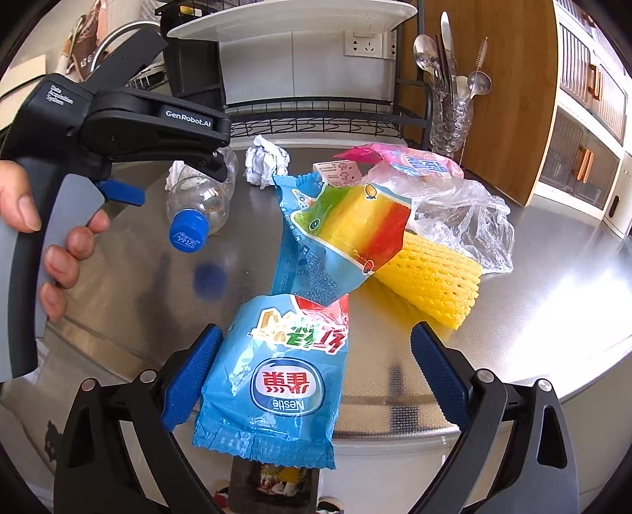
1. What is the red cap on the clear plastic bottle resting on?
The bottle's cap is blue, not red, and the bottle is lying on the metal countertop.
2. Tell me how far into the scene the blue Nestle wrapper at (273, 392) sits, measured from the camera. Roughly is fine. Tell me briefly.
The depth of the blue Nestle wrapper at (273, 392) is 90 millimeters.
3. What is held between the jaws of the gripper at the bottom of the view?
a blue Nestle wrapper
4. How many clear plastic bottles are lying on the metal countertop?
There is one clear plastic bottle on the countertop.
